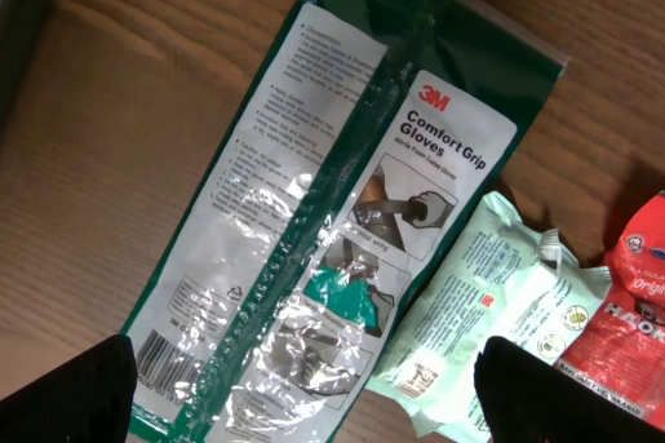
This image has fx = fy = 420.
The lateral offset of the red pouch at <639, 345> from the gripper fingertips is 16.8 cm right.
Depth-wise, along the approach, the red pouch at <639, 345> lies in front of the fingers by 8.5 cm.
